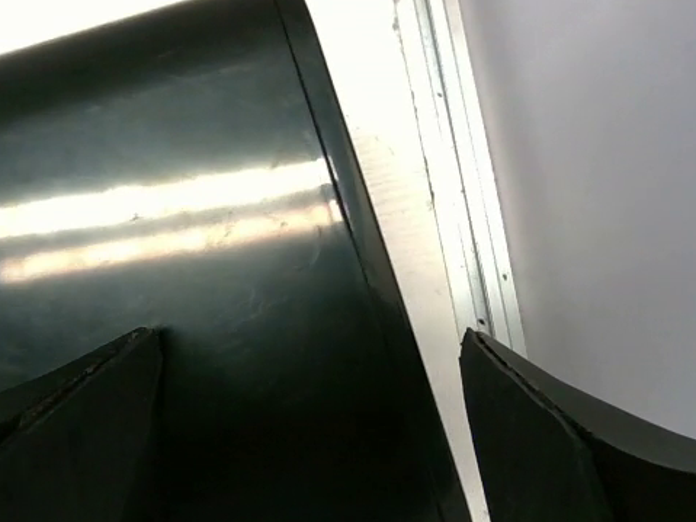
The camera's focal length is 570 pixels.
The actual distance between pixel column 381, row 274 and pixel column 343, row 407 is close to 3.8 centimeters.
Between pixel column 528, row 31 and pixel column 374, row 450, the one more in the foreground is pixel column 374, row 450.
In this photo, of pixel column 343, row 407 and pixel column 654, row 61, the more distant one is pixel column 654, row 61.
